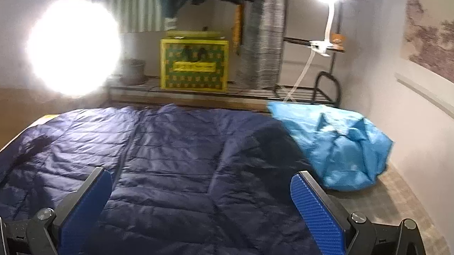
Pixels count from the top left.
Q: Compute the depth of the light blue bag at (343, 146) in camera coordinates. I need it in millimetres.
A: ~388 mm.
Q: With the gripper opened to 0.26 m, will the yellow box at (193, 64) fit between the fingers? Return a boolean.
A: False
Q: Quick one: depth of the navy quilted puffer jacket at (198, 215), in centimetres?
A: ~32.4 cm.
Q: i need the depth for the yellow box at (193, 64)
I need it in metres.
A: ~1.065 m.
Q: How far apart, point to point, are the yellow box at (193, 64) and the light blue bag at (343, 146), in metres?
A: ~0.813 m.
